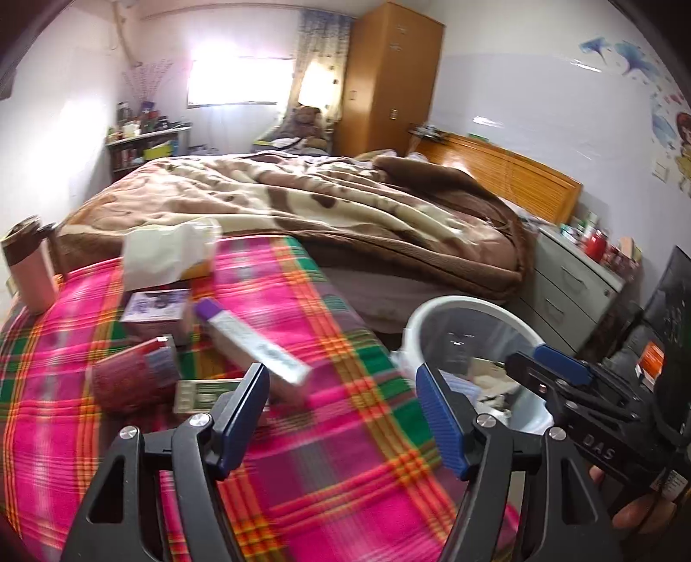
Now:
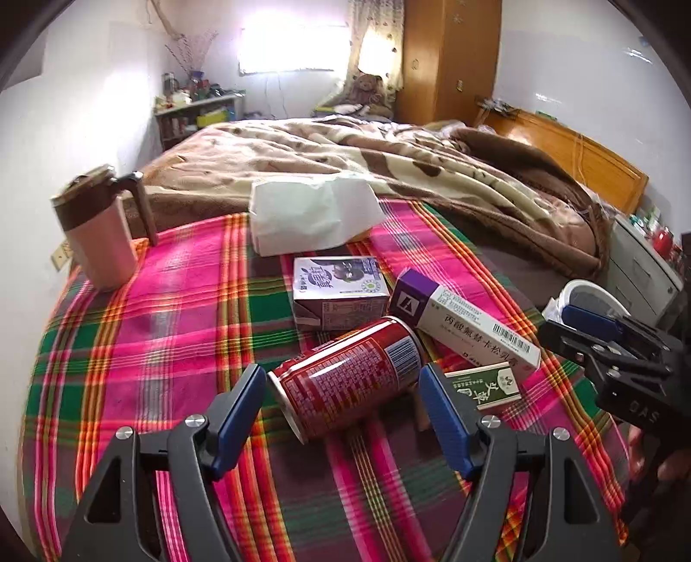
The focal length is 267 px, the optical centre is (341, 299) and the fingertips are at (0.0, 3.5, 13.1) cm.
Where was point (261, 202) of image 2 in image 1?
[127, 248]
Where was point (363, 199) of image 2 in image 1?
[191, 243]
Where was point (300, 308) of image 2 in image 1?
[128, 328]
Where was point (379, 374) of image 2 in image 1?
[140, 373]
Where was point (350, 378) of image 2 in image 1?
[122, 373]
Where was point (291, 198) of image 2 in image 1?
[147, 243]
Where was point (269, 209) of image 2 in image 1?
[131, 253]
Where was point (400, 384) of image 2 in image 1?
[159, 384]
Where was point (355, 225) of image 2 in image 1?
[185, 264]
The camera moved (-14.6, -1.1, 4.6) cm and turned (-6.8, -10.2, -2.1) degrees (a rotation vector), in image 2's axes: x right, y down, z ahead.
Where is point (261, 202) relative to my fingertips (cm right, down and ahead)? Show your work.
Match in image 1: (127, 248)
Lens distortion: too large to triangulate
Depth by eye ≈ 24.9 cm
Right of the camera ≈ -8.2 cm
Down from the camera ≈ -9.8 cm
Offset = (right, down, depth) - fingertips = (-8.2, -9.8, 24.9) - (0.0, 3.5, 13.1) = (-8.2, -13.3, 11.8) cm
Would the fingertips close on that exact spot? no
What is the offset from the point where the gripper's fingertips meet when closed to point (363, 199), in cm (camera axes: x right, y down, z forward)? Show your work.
Match in image 1: (191, 243)
Lens distortion: too large to triangulate
Depth by eye ≈ 24.8 cm
Right of the camera ≈ 2.1 cm
Down from the camera ≈ -9.7 cm
Offset = (right, down, depth) - fingertips = (2.1, -9.7, 24.8) - (0.0, 3.5, 13.1) = (2.1, -13.2, 11.7) cm
Would the fingertips close on that exact spot? no
